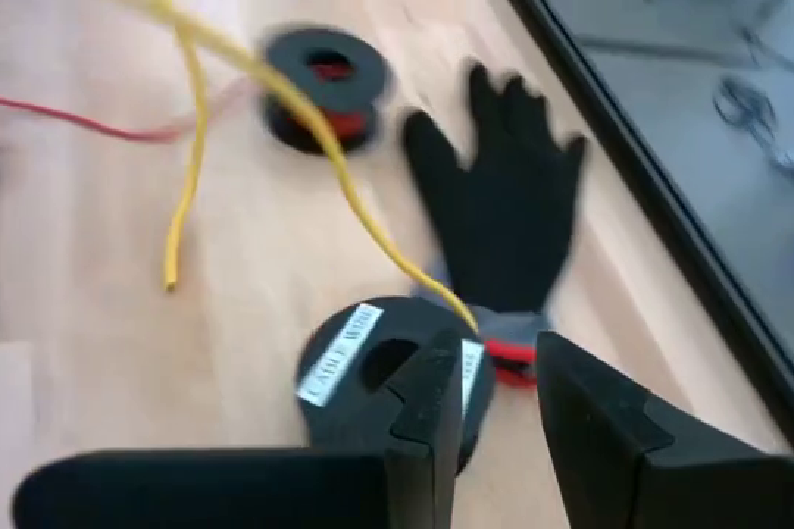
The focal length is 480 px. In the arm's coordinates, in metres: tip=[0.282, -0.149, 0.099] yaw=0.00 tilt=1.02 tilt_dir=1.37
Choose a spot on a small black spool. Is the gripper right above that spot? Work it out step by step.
Small black spool: at (390, 325)
Where the gripper would land: (400, 461)
Error right in the image ≈ -0.016 m
Error up in the image ≈ 0.037 m
Image right, in the arm's axes = (cos(yaw), sin(yaw)) = (cos(0.00), sin(0.00)) = (1.000, 0.000)
Image up, in the arm's axes = (-sin(yaw), cos(yaw)) = (0.000, 1.000)
Move = error right × image right + error up × image up = -0.016 × (1.000, 0.000) + 0.037 × (0.000, 1.000) = (-0.016, 0.037) m
New position = tip + move = (0.282, -0.149) + (-0.016, 0.037) = (0.266, -0.112) m
Distance to move = √((-0.016)² + 0.037²) = 0.040 m
Lined up (within 0.02 m)? 0.040 ≥ 0.02, so no
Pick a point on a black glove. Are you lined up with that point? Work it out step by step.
Black glove: at (499, 204)
Where the gripper would land: (400, 461)
Error right in the image ≈ 0.041 m
Error up in the image ≈ 0.133 m
Image right, in the arm's axes = (cos(yaw), sin(yaw)) = (cos(0.00), sin(0.00)) = (1.000, 0.000)
Image up, in the arm's axes = (-sin(yaw), cos(yaw)) = (0.000, 1.000)
Move = error right × image right + error up × image up = 0.041 × (1.000, 0.000) + 0.133 × (0.000, 1.000) = (0.041, 0.133) m
New position = tip + move = (0.282, -0.149) + (0.041, 0.133) = (0.323, -0.016) m
Distance to move = √(0.041² + 0.133²) = 0.139 m
Lined up (within 0.02 m)? 0.139 ≥ 0.02, so no
